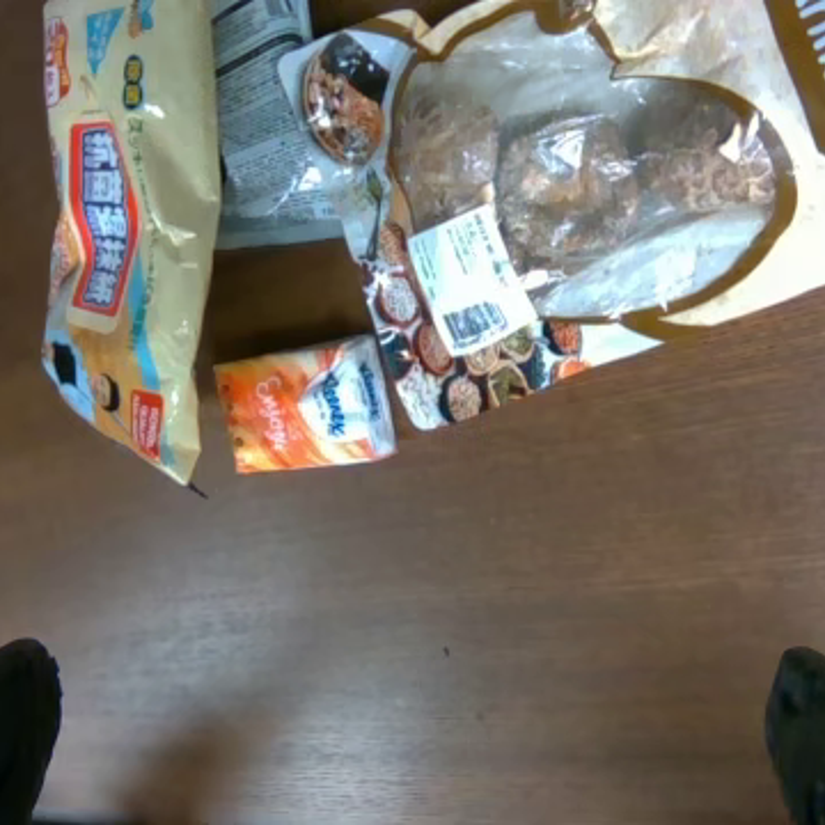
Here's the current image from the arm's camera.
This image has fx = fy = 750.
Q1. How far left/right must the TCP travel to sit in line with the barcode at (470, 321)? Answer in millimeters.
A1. 22 mm to the right

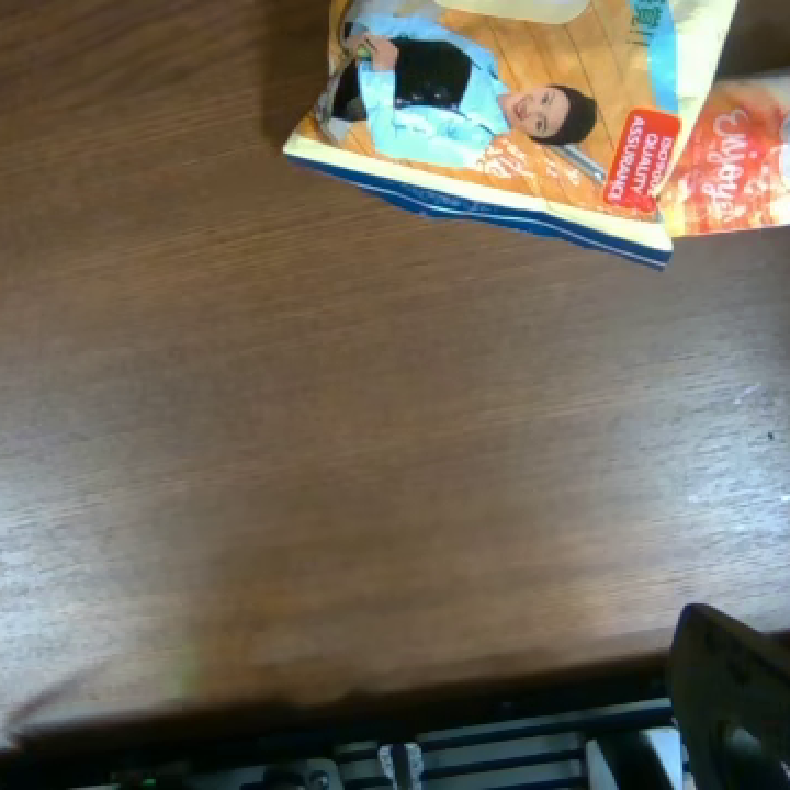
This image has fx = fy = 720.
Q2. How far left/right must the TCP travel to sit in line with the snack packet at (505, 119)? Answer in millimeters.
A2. 56 mm to the right

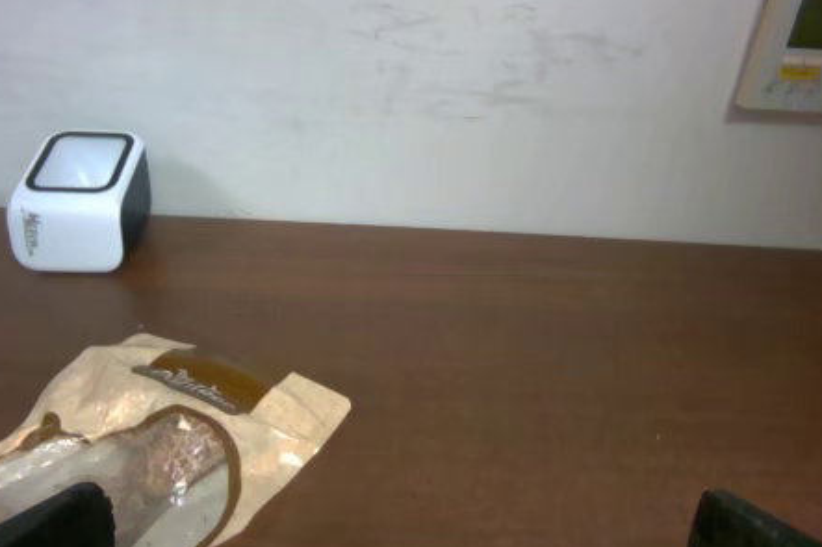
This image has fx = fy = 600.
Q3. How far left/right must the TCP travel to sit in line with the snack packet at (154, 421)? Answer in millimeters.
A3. 126 mm to the left

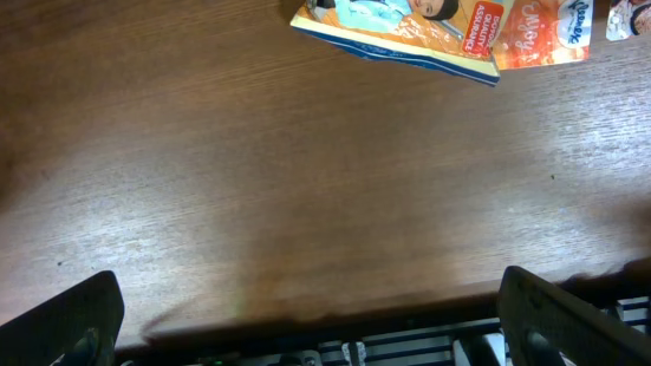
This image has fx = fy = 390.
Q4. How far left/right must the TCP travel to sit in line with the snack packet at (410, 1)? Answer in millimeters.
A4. 56 mm to the right

